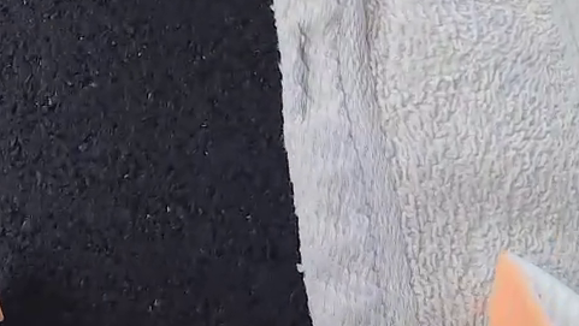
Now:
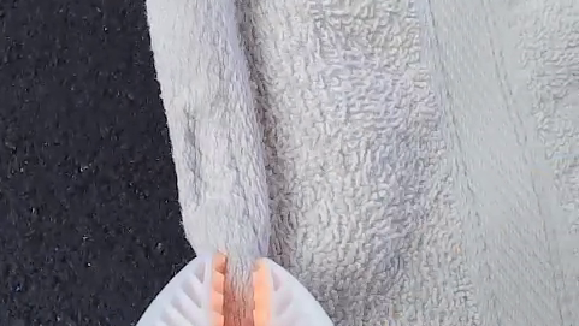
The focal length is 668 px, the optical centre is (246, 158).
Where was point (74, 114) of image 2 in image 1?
[197, 2]
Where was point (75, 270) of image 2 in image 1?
[191, 157]
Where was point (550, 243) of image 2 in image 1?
out of view
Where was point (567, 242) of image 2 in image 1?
out of view
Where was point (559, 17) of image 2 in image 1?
out of view
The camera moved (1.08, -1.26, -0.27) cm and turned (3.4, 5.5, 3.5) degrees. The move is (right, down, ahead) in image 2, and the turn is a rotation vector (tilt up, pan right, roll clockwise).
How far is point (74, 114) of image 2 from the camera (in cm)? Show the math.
In image 1: (197, 2)
Lens distortion: too large to triangulate
Depth by eye ≈ 12.4 cm
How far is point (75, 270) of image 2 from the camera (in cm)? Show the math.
In image 1: (191, 157)
Lens distortion: too large to triangulate
Depth by eye ≈ 11.6 cm
